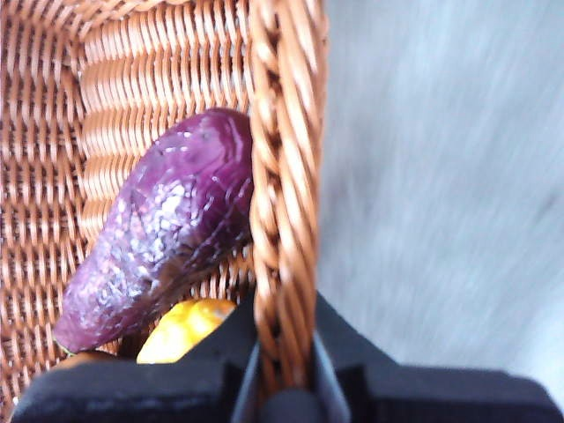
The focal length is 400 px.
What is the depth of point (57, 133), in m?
0.217
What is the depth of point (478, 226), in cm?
18.8
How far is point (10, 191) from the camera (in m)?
0.205
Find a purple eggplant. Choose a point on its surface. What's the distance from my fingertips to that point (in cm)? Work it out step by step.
Where the fingertips would meet: at (288, 286), depth ~ 13.4 cm
Purple eggplant: at (179, 215), depth ~ 13.0 cm
Ahead = object depth - fingertip depth = 13.0 - 13.4 = -0.4 cm
Right of the fingertips ~ -3.6 cm
Down from the fingertips ~ -2.4 cm
Total distance = sqrt(ahead**2 + right**2 + down**2) = sqrt((-0.4)**2 + (-3.6)**2 + (-2.4)**2) = 4.3 cm
